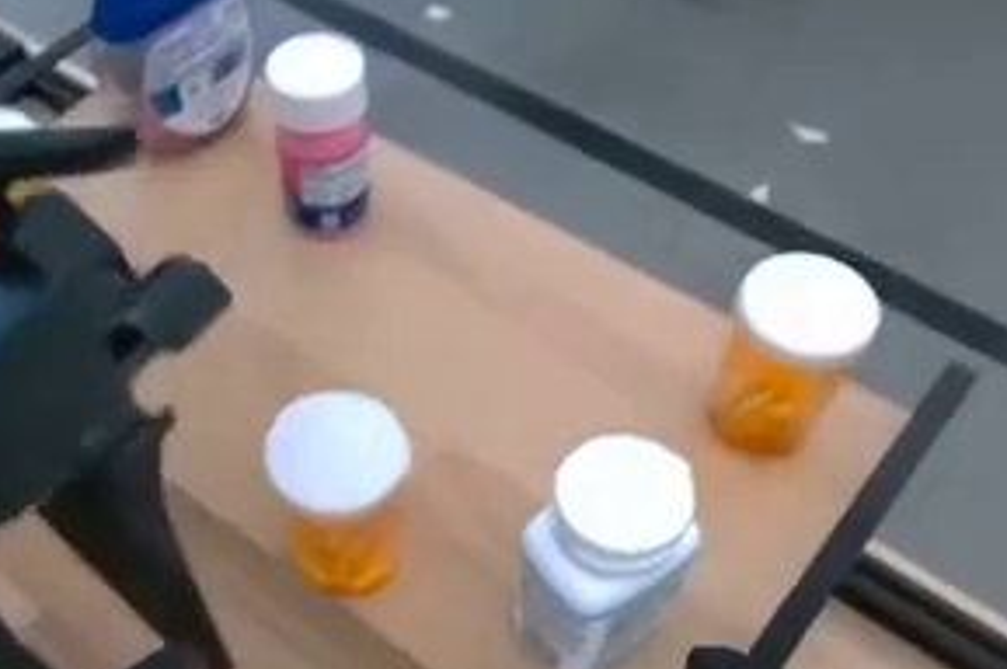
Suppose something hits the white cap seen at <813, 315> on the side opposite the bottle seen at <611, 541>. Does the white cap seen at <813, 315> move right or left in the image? left
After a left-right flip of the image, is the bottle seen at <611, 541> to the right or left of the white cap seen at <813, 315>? right
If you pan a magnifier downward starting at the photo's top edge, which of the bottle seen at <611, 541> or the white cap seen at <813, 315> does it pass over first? the white cap
